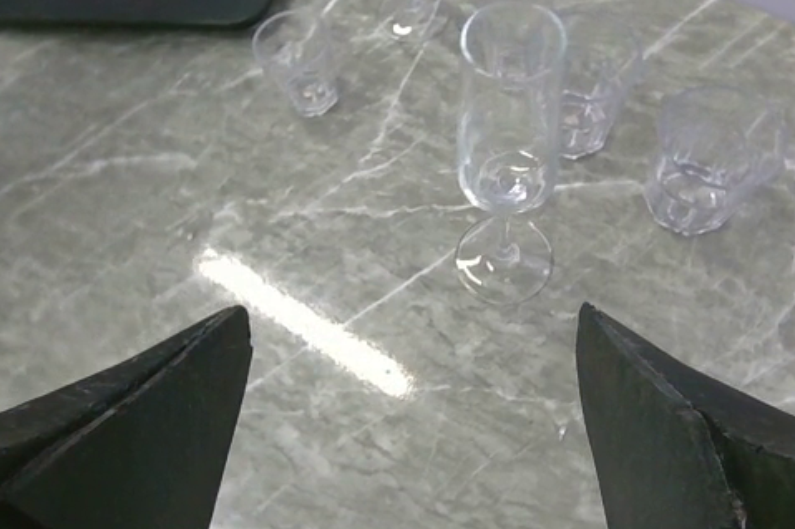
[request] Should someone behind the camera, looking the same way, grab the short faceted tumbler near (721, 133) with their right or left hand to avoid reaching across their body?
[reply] right
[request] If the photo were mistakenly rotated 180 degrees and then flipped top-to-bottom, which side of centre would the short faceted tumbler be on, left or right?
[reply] left
